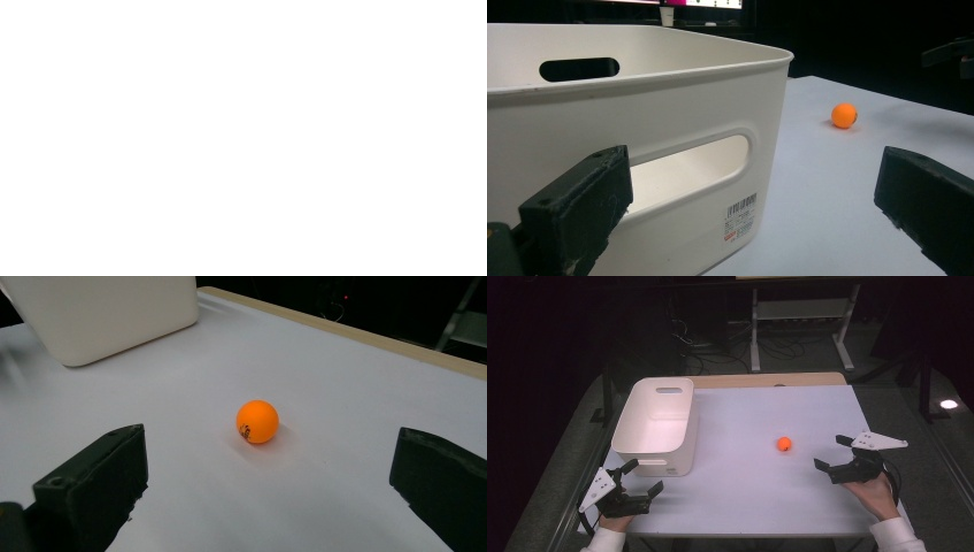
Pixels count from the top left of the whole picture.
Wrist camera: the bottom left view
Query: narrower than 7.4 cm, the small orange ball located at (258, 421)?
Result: Yes
